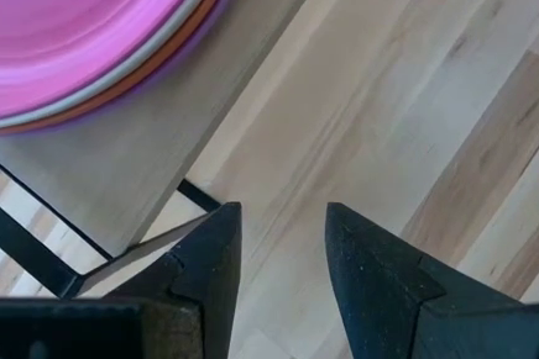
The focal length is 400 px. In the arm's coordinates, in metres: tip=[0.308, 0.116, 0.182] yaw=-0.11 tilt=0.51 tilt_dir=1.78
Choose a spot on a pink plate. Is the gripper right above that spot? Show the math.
Pink plate: pixel (16, 12)
Where the gripper would land: (312, 212)
Gap right in the image ≈ -0.099 m
Gap up in the image ≈ 0.075 m
Image right, in the arm's axes = (cos(yaw), sin(yaw)) = (cos(-0.11), sin(-0.11)) = (0.994, -0.110)
Image up, in the arm's axes = (-sin(yaw), cos(yaw)) = (0.110, 0.994)
Move = gap right * image right + gap up * image up = -0.099 * (0.994, -0.110) + 0.075 * (0.110, 0.994) = (-0.090, 0.085) m
Goal = tip + move = (0.308, 0.116) + (-0.090, 0.085) = (0.218, 0.201) m
Distance to move = sqrt((-0.090)^2 + 0.085^2) = 0.124 m
Lined up (within 0.02 m)? 0.124 >= 0.02, so no
